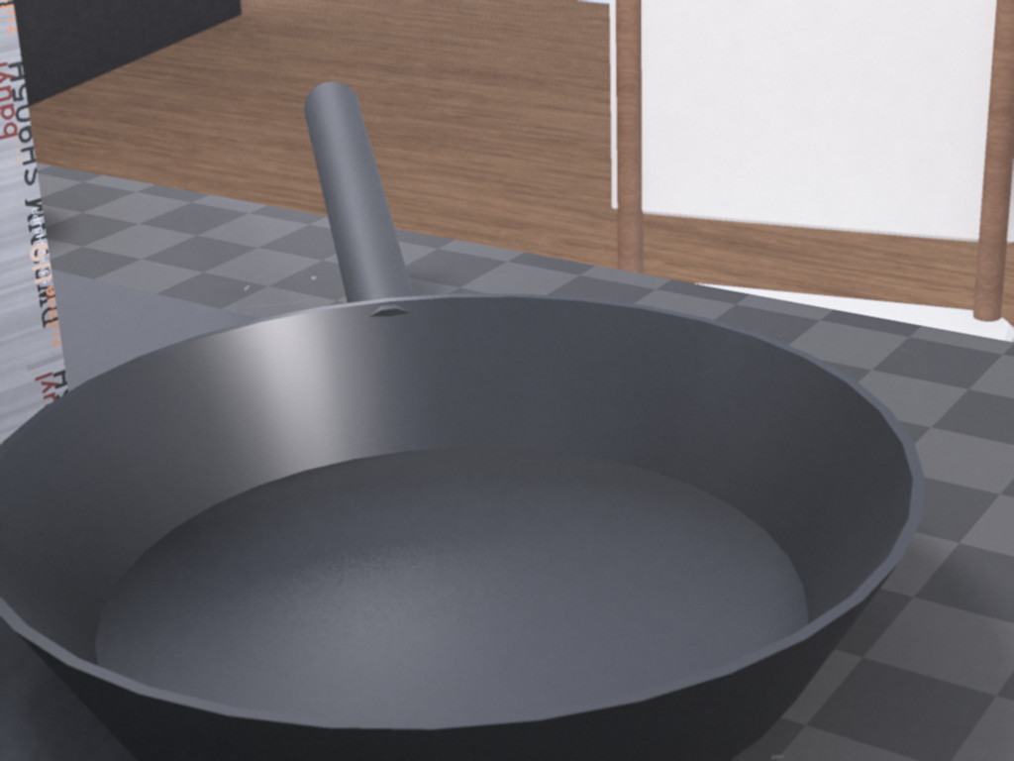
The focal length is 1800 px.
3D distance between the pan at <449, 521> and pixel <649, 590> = 6.9cm.
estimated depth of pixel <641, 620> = 46.3cm.
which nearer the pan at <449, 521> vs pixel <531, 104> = The pan at <449, 521>.
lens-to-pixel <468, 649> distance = 45.3cm.
